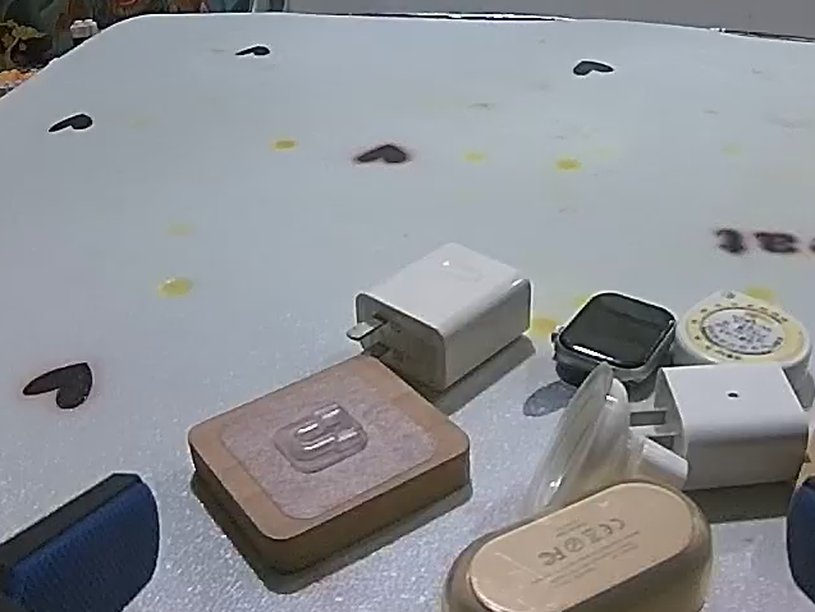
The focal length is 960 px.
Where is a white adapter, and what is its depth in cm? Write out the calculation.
Pixel: (457, 306)
Endpoints: (410, 265), (477, 365)
Size in pixels = √((477 - 410)² + (365 - 265)²) = 120 px
Actual size ≈ 4.6 cm
Depth = focal length · actual size / size in pixels = 960 · 4.6 / 120 = 36.8 cm
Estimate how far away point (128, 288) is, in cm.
40.1
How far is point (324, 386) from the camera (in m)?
0.319
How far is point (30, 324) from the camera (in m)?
0.378
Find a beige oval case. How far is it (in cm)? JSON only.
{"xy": [555, 601], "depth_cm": 21.1}
